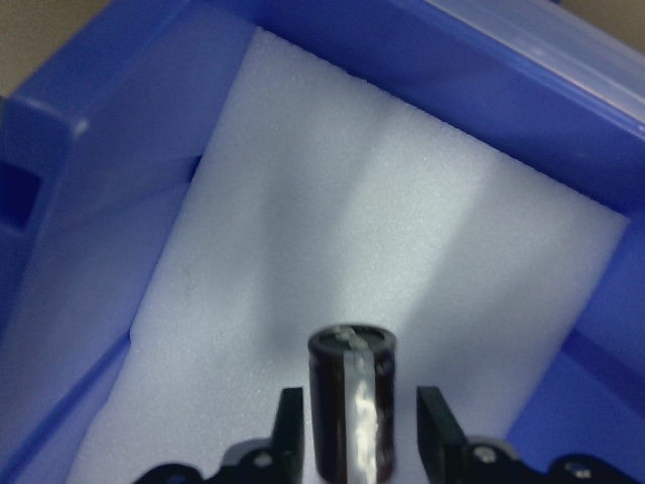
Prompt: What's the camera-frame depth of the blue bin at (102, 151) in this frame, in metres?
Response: 0.110 metres

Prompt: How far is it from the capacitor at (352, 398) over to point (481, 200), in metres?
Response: 0.114 metres

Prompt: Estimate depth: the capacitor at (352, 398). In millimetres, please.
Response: 153 millimetres

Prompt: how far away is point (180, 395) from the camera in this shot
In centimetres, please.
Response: 22.9 centimetres

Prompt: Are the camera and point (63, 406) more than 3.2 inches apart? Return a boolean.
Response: true

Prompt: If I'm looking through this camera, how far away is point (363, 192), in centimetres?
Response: 21.3 centimetres

